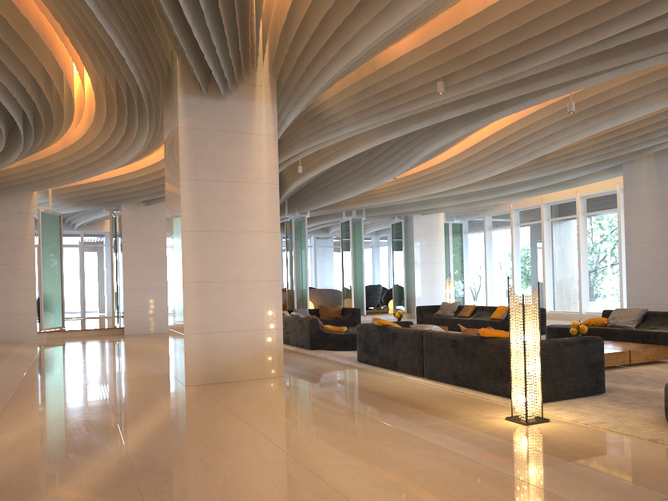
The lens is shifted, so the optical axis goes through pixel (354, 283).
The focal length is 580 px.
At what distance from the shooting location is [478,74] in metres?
6.77

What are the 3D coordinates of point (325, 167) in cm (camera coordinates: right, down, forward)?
(-58, -233, 1157)

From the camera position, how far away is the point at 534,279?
59.8 ft

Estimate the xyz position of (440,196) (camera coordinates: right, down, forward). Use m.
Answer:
(2.33, -2.39, 15.71)

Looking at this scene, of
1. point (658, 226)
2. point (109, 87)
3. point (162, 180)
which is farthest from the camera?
point (162, 180)

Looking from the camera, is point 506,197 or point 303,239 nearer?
point 506,197

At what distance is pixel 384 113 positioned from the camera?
819 cm

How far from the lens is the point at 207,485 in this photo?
3.40 m

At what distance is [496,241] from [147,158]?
39.0 ft

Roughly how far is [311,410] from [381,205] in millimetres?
12384

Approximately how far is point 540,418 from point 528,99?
15.6ft

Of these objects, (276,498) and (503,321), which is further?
(503,321)

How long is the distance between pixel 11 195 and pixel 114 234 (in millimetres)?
3105

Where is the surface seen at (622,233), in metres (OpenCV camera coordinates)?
(6.99, -1.32, 15.06)

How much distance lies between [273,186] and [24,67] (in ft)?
10.8

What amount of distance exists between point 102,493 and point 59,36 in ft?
17.6

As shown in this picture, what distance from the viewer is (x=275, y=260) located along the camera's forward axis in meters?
7.48

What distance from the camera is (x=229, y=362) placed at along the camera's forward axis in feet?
23.6

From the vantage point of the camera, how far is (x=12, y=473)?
3745 mm

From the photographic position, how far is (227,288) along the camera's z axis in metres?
7.20

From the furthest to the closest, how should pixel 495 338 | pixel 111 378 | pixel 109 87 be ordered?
1. pixel 109 87
2. pixel 111 378
3. pixel 495 338

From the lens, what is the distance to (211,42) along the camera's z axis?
244 inches

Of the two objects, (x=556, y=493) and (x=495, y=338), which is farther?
(x=495, y=338)
